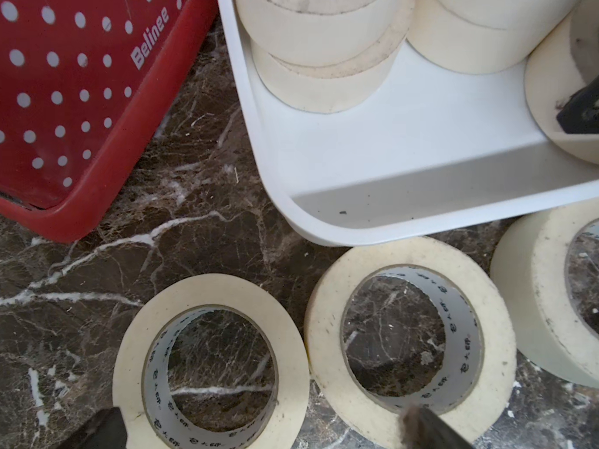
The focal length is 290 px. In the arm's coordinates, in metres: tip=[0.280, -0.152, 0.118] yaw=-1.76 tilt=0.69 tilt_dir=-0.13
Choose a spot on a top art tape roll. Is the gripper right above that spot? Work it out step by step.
Top art tape roll: at (314, 31)
Going straight down, the gripper lands at: (271, 370)
Gap right in the image ≈ 0.028 m
Gap up in the image ≈ 0.187 m
Image right, in the arm's axes = (cos(yaw), sin(yaw)) = (cos(-1.76), sin(-1.76)) = (-0.188, -0.982)
Image up, in the arm's axes = (-sin(yaw), cos(yaw)) = (0.982, -0.188)
Move = gap right × image right + gap up × image up = 0.028 × (-0.188, -0.982) + 0.187 × (0.982, -0.188) = (0.178, -0.063) m
Goal = tip + move = (0.280, -0.152) + (0.178, -0.063) = (0.458, -0.215) m
Length of the move = √(0.178² + (-0.063)²) = 0.189 m
Lined up (within 0.02 m)? 0.189 ≥ 0.02, so no
